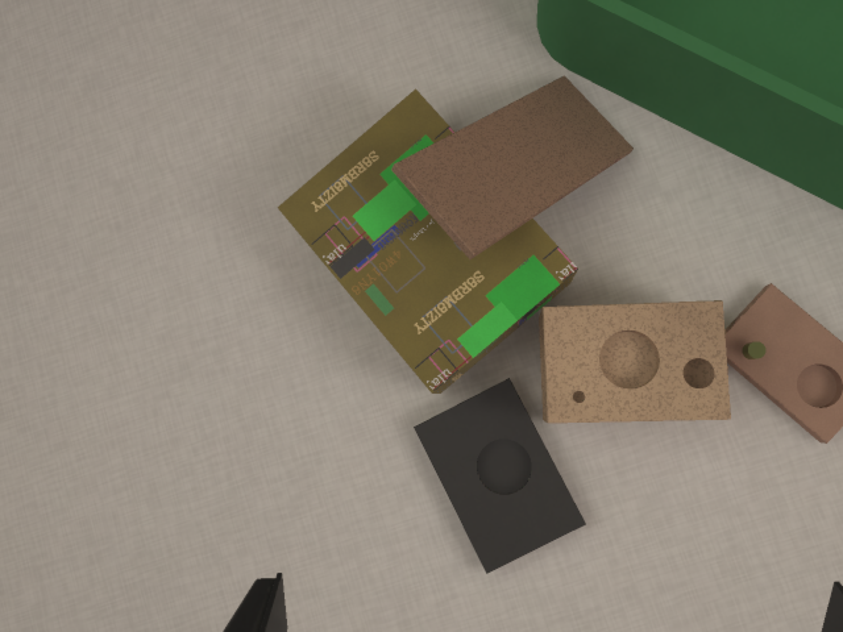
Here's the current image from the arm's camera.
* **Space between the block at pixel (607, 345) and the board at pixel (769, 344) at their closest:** 0.005 meters
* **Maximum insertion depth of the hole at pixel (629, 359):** 0.008 meters
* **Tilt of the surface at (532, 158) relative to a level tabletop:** 33 degrees
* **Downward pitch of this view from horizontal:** 81 degrees
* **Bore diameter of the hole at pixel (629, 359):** 0.027 meters
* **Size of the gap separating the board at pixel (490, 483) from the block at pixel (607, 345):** 0.005 meters
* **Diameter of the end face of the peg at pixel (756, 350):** 0.008 meters
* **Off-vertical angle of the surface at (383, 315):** 90 degrees
